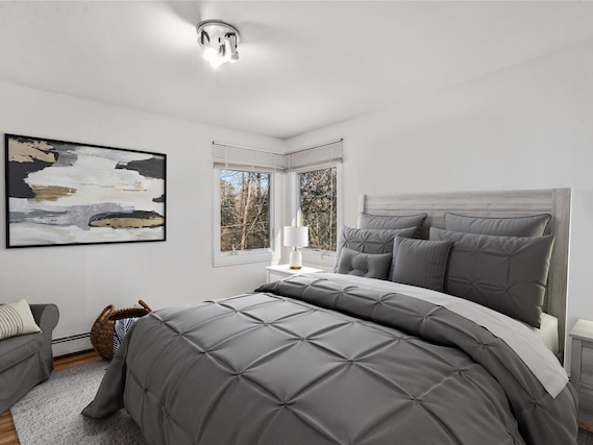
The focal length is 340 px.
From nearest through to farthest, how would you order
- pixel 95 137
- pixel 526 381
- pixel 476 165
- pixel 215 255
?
pixel 526 381 → pixel 476 165 → pixel 95 137 → pixel 215 255

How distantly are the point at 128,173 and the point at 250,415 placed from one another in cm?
293

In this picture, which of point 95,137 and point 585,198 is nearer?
point 585,198

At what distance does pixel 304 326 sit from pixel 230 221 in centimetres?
286

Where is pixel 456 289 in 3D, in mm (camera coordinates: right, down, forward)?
(996, 413, 2057)

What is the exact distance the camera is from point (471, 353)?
1.26 metres

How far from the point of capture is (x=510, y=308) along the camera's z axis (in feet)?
6.04

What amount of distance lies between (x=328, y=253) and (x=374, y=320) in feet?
7.88

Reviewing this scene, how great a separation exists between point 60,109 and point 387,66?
9.03 ft

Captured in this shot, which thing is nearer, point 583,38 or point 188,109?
point 583,38

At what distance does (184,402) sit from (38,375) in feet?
6.04

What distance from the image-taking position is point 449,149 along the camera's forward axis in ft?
9.19

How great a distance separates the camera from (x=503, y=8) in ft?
5.69

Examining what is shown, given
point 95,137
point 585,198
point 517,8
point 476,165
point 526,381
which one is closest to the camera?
point 526,381

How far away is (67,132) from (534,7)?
351 cm

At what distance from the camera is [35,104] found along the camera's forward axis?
2846 mm

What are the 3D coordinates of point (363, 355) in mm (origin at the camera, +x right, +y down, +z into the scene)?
(243, 483, 1211)

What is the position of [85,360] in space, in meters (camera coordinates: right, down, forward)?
(-1.80, 1.18, 2.92)

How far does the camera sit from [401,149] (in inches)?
125

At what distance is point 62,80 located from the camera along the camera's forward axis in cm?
268

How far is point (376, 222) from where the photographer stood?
2933mm

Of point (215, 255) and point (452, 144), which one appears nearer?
point (452, 144)

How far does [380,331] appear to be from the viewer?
1.44 m
